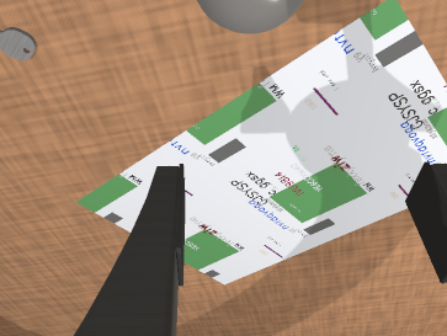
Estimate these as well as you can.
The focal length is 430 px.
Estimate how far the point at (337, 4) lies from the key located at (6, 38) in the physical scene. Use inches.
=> Around 7.9 in.
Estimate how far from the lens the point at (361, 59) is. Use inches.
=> About 11.2 in from the camera.
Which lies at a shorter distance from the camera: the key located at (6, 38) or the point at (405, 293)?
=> The key located at (6, 38) is closer.
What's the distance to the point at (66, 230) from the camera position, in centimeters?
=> Around 41.6 cm.
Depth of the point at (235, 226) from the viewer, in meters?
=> Estimated at 0.424 m.
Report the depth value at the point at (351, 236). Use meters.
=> 0.447 m from the camera.
